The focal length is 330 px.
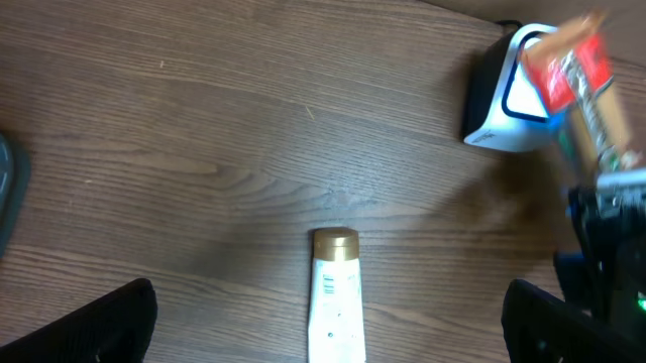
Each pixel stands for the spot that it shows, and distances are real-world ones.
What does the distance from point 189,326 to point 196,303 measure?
0.085 feet

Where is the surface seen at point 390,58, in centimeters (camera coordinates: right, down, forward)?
(8.0, -15.1, 40.0)

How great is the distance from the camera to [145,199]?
1.167 ft

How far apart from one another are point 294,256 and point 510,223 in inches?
10.76

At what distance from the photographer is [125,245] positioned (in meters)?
0.351

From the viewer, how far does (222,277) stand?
0.362 meters

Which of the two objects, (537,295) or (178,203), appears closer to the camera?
(537,295)

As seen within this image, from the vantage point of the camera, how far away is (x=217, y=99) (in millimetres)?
371

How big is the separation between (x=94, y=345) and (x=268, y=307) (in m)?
0.312

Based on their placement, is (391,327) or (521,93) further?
(391,327)

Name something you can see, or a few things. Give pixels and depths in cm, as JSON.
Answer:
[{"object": "package", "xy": [584, 91], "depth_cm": 26.5}]

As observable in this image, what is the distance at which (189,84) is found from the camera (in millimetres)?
367

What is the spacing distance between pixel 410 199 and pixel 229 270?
0.738 feet

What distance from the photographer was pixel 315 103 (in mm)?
385

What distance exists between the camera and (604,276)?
256 mm

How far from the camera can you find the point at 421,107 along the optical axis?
402mm

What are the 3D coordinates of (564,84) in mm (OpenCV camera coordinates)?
(200, -82, 270)
